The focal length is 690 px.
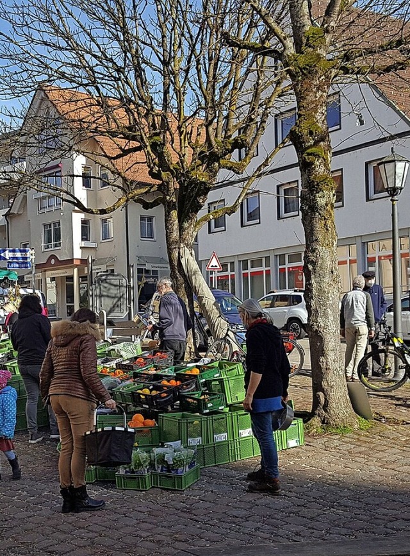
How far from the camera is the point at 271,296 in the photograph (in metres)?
27.0

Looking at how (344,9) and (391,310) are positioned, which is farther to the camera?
(391,310)

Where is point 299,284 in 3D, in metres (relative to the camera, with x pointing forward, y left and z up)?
(33.25, -4.58, -0.31)

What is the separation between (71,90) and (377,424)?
11853mm

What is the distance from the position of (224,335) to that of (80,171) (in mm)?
32785

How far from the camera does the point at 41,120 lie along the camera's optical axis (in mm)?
15273

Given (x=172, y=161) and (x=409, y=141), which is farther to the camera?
(x=409, y=141)

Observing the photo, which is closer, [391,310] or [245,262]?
[391,310]

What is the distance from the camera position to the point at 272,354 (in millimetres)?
6523

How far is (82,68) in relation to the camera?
1453 cm

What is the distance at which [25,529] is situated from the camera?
223 inches

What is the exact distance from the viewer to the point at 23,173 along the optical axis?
50.5 feet

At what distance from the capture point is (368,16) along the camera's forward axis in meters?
12.1

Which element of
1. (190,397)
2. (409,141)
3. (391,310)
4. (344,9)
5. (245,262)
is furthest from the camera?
(245,262)

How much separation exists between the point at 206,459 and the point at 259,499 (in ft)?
4.29

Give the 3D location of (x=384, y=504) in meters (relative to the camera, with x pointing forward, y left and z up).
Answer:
(5.99, -1.57, -1.98)

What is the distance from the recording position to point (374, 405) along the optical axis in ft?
34.3

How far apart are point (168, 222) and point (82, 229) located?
30979 mm

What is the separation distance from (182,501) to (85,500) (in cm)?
87

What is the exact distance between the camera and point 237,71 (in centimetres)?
1553

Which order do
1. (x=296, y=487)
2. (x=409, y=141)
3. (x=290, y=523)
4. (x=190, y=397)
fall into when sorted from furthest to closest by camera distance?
(x=409, y=141) → (x=190, y=397) → (x=296, y=487) → (x=290, y=523)

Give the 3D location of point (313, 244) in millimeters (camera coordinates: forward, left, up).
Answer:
(8758, -1387, 426)

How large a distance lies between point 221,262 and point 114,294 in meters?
9.59
